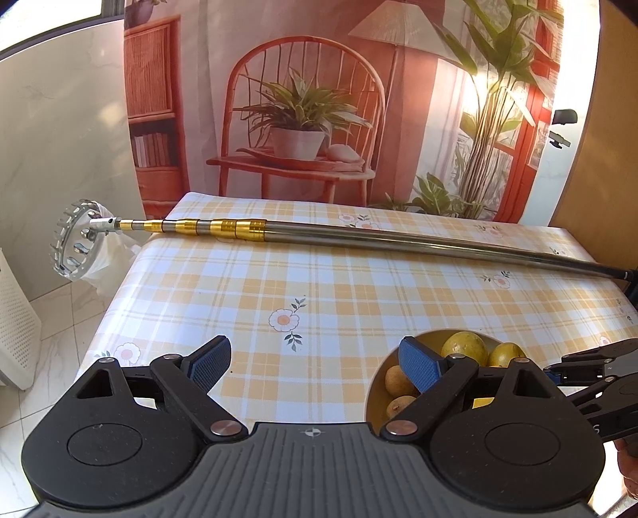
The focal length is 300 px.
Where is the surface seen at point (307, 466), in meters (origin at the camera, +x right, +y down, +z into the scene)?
(-0.001, 0.038, 0.049)

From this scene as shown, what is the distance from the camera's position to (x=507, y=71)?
0.519 metres

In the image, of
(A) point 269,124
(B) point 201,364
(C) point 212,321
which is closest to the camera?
(B) point 201,364

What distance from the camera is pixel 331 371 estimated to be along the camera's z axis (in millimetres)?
262

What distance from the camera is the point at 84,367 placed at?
8.88 inches

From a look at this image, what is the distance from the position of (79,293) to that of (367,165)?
117.1 cm

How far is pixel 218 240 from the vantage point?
405 mm

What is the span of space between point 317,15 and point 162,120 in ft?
1.640

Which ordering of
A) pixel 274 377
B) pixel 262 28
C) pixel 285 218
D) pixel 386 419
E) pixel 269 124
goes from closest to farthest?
pixel 386 419, pixel 274 377, pixel 285 218, pixel 262 28, pixel 269 124

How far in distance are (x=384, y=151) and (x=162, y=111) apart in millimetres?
622

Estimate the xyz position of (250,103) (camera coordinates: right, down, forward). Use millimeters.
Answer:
(-160, -423, 664)

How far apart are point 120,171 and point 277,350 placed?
1.057 meters

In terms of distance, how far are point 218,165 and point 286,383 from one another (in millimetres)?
705

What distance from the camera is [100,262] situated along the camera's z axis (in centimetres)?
43.2

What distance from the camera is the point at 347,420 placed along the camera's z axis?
0.224 metres

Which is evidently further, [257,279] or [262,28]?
[262,28]

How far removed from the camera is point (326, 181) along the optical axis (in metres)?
0.790

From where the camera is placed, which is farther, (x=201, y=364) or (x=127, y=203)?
(x=127, y=203)

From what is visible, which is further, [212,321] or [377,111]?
[377,111]

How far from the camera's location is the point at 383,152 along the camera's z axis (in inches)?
28.72

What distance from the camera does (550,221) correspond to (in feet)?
2.043

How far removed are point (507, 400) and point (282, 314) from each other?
0.867 feet

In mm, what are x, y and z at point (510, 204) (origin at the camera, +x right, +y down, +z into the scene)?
(597, -196, 745)
